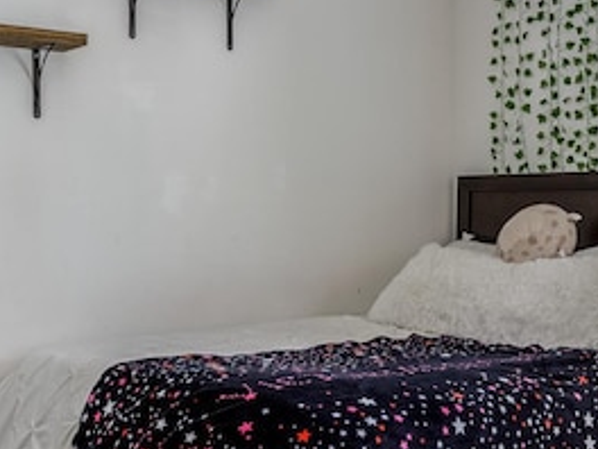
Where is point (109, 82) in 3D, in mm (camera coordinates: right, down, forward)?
(-628, -470, 3298)

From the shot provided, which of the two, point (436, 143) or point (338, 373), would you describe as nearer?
point (338, 373)

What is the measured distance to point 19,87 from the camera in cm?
312

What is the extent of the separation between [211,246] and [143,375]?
3.75ft

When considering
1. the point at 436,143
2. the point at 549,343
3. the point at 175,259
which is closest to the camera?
the point at 549,343

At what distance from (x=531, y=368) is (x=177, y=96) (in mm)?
1588

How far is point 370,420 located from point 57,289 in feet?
4.95

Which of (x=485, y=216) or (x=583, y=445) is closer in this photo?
(x=583, y=445)

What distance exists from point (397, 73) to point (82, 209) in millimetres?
1474

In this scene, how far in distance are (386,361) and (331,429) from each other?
0.76 metres

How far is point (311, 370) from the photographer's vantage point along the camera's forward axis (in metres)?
2.50

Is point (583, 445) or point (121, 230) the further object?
point (121, 230)

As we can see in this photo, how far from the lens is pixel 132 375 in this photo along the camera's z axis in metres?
2.46

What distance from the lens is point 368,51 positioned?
3.95 meters

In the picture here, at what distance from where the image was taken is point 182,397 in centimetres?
223

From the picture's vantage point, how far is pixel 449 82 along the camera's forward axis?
166 inches

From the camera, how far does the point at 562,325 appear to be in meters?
2.92

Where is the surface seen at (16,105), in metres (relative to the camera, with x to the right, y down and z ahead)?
(-0.88, -0.37, 3.11)

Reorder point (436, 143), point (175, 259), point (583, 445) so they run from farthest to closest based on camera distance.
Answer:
1. point (436, 143)
2. point (175, 259)
3. point (583, 445)

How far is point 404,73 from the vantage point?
4062mm

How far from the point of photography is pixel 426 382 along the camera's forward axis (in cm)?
227

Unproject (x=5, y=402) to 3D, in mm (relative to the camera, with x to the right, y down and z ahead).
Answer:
(-864, 523, 2945)

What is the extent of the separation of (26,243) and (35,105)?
0.44 m
